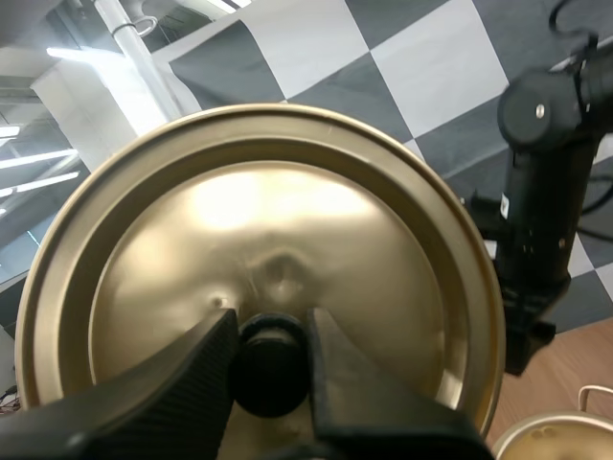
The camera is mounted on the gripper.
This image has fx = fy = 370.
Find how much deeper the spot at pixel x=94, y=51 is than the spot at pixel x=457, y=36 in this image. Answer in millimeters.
Approximately 3310 millimetres.
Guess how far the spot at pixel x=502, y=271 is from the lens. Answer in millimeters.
Depth: 316 millimetres.
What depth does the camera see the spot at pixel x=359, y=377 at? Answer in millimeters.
About 73 millimetres from the camera.
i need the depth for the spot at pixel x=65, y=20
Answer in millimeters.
I'd say 3765 millimetres.
